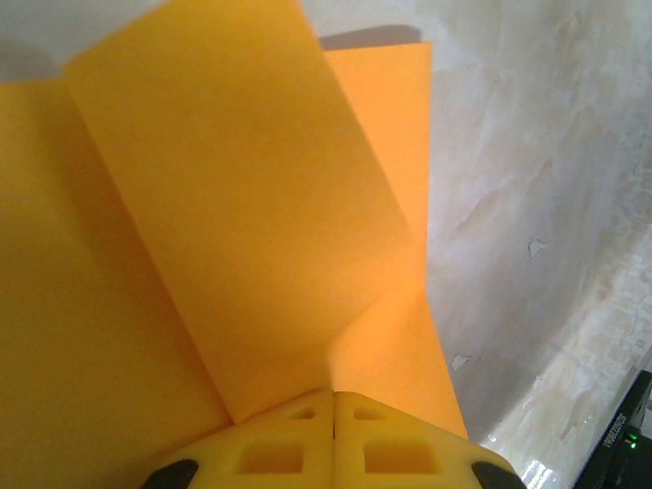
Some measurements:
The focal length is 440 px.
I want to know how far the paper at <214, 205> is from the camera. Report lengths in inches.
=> 2.5
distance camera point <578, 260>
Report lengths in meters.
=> 0.193
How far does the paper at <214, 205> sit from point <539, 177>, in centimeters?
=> 11.7
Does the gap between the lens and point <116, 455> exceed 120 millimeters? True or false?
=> false
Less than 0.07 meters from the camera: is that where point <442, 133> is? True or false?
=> false
